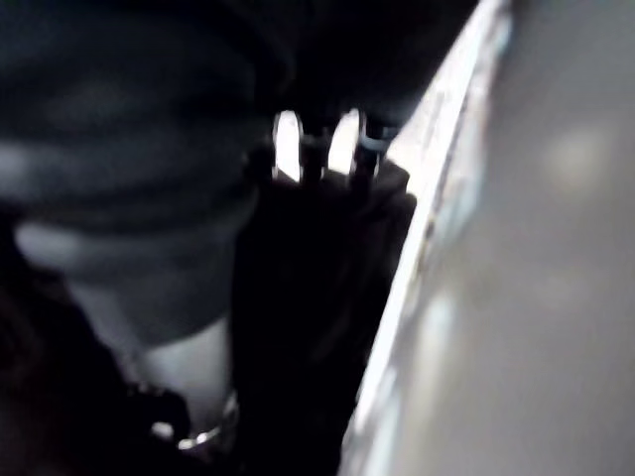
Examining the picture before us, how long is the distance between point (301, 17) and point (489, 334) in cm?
8.9

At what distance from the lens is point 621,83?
8.7 centimetres

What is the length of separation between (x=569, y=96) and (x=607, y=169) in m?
0.030

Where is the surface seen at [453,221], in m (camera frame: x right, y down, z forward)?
(0.049, -0.009, 0.101)

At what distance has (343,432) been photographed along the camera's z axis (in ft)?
0.263

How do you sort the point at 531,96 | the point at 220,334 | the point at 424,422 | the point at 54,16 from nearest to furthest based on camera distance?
the point at 54,16 < the point at 220,334 < the point at 424,422 < the point at 531,96

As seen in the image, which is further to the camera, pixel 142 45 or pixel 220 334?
pixel 220 334

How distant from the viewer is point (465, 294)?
0.091 metres

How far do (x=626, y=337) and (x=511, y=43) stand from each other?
112 millimetres

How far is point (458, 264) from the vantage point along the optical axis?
95mm

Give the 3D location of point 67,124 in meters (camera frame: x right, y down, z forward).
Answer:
(-0.028, -0.015, 0.035)

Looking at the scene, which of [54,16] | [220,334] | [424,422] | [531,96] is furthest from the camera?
[531,96]

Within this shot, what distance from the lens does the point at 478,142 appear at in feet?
0.356

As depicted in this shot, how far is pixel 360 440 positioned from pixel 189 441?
5.1 centimetres

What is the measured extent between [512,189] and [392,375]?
0.069 metres

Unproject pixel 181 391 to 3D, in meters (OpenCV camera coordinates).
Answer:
(-0.027, 0.030, 0.064)

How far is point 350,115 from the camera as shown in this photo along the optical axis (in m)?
0.084

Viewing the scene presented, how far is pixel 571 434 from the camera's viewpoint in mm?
65

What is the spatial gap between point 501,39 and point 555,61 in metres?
0.028

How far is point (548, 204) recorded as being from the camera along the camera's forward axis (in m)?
0.086

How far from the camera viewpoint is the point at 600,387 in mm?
66

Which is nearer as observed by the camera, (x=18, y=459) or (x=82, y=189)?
(x=82, y=189)
